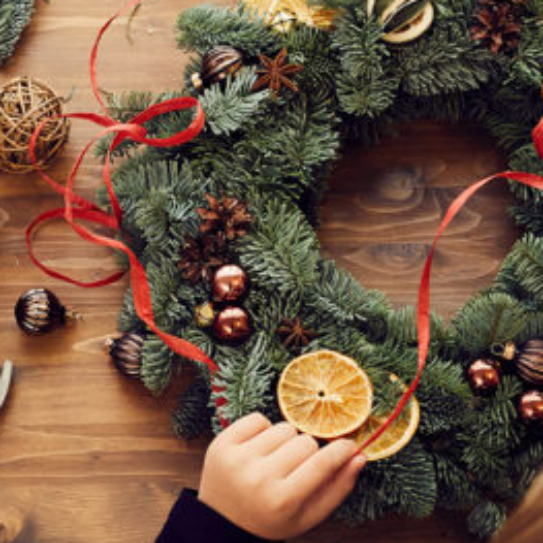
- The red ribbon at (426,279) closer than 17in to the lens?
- no
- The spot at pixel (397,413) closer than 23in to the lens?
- no
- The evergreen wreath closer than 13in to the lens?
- no
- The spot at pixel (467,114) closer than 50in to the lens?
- yes
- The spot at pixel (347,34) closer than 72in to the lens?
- yes
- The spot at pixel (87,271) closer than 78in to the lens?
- yes
